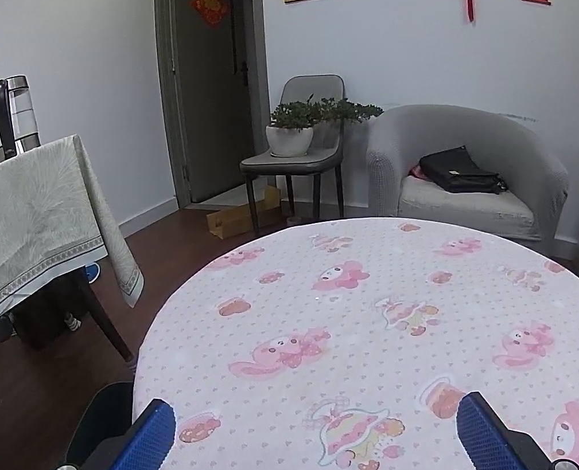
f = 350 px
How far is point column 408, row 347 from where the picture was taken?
Approximately 25.7cm.
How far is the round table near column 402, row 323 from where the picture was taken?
Approximately 28.6cm.
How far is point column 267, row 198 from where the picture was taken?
Approximately 204.3cm.
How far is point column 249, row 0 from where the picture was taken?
Approximately 260.2cm.
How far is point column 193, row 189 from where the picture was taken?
Approximately 263.2cm.
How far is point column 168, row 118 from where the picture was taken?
Approximately 237.3cm.
